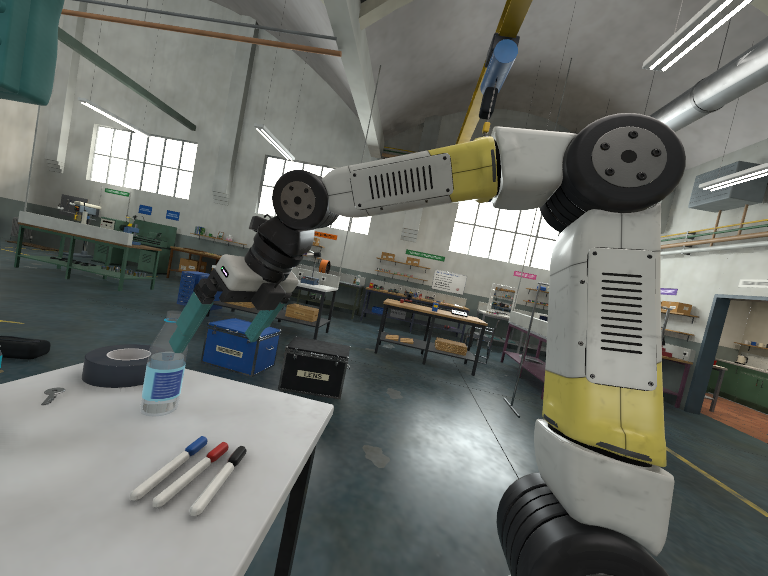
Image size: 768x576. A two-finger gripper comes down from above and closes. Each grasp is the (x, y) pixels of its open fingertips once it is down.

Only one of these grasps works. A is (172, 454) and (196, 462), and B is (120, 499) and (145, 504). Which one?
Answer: A

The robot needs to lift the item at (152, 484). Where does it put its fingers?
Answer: [[170, 457], [195, 466]]

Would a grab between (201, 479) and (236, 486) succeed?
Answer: Yes

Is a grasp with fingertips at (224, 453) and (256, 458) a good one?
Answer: No

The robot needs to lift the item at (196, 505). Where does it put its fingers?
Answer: [[208, 478], [232, 483]]

